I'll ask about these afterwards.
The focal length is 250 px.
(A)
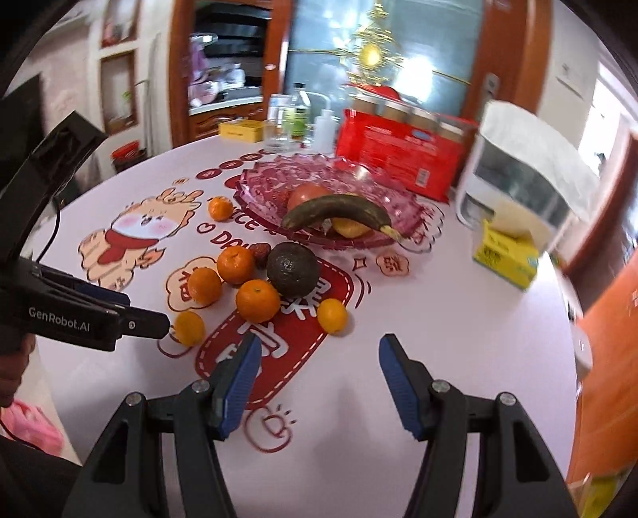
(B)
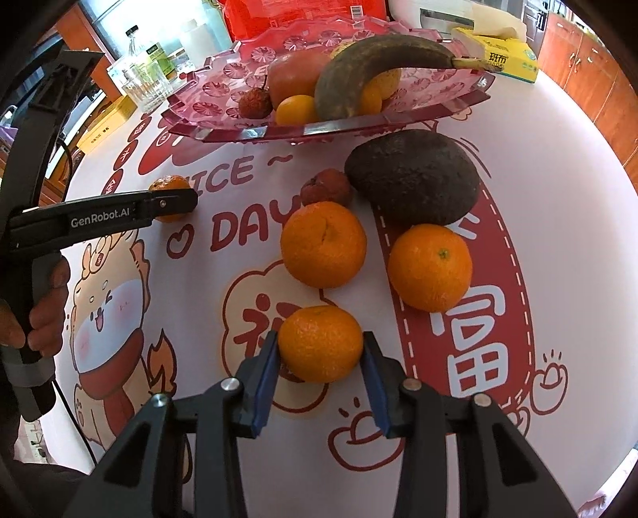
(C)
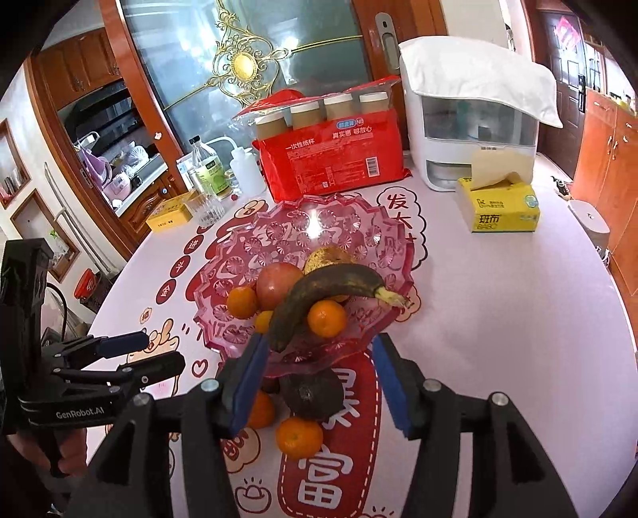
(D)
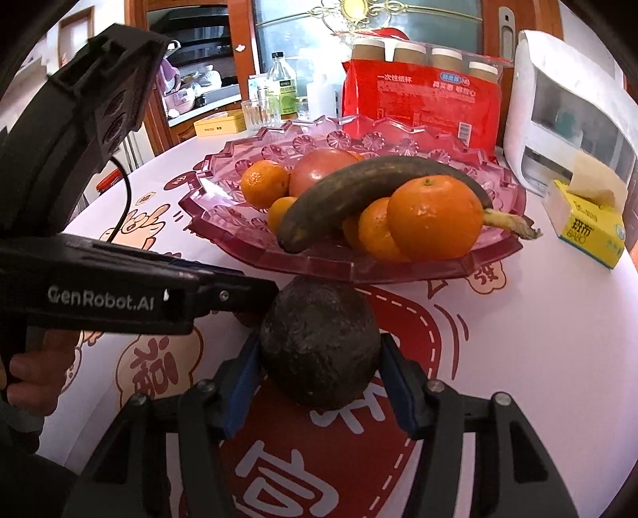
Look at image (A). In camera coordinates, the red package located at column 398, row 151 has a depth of 47.3 centimeters.
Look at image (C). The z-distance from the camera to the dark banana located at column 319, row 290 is 24.1 centimeters.
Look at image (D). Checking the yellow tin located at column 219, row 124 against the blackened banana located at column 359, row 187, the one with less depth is the blackened banana.
